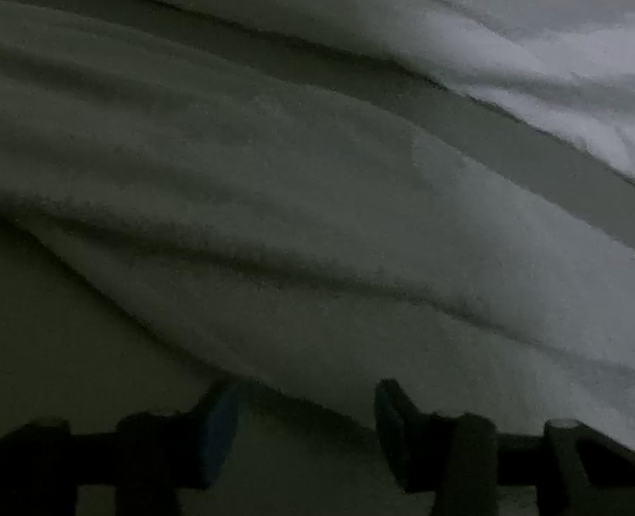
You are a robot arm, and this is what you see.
depth at point (565, 368) - 22.2 centimeters
range to point (305, 481) - 15.9 centimeters
point (425, 233) to point (374, 314) depth separation - 4.0 centimeters
point (529, 382)/point (423, 256) farther from lens - Point (423, 256)
estimated 3D distance, point (425, 233) to point (76, 144) - 17.7 centimeters
camera-to-point (76, 144) distance - 23.1 centimeters
straight-line distance point (565, 368) to point (423, 256) - 8.7 centimeters
